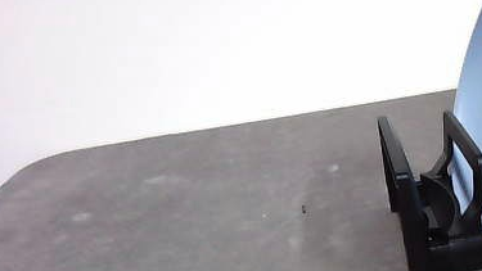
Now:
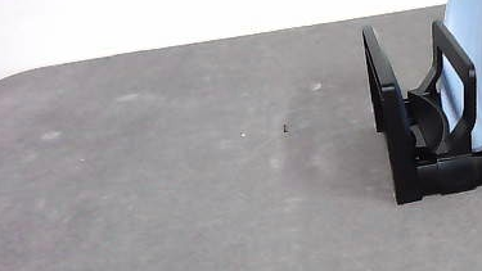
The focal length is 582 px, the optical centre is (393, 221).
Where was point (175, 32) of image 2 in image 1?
[201, 118]
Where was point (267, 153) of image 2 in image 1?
[287, 234]
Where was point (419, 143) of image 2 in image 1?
[432, 224]
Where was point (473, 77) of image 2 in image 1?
[481, 164]
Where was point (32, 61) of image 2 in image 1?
[66, 145]
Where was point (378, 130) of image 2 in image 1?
[392, 210]
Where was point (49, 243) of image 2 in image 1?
out of view
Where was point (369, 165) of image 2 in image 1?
[384, 245]
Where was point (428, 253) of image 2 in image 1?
out of view
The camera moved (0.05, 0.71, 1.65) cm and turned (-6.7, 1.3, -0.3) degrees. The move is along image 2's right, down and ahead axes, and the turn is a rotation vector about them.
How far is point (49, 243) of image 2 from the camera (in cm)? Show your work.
Same point in image 1: out of view, so can't triangulate
Estimated depth ≈ 37.9 cm
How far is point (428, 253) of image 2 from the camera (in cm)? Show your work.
Same point in image 1: out of view, so can't triangulate
Estimated depth ≈ 32.6 cm
